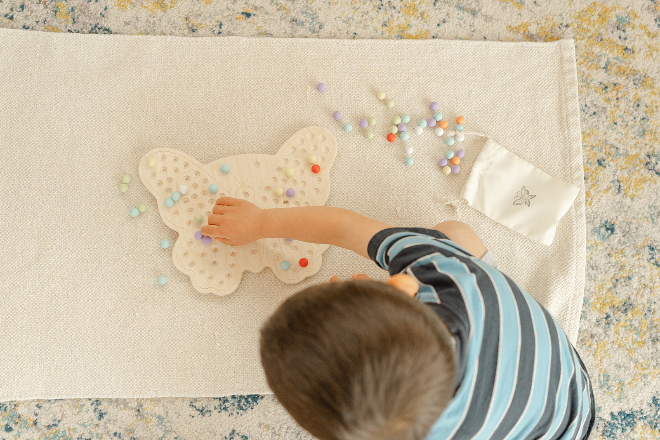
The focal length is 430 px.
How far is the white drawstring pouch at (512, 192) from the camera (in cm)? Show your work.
Edge pixels: (472, 166), (562, 216)
Actual size ≈ 19.4 cm
Apparent size = sqrt((562 - 472)^2 + (216 - 166)^2) = 103 px
Distance from the camera = focal length * actual size / apparent size = 430 * 19.4 / 103 = 81.0 cm
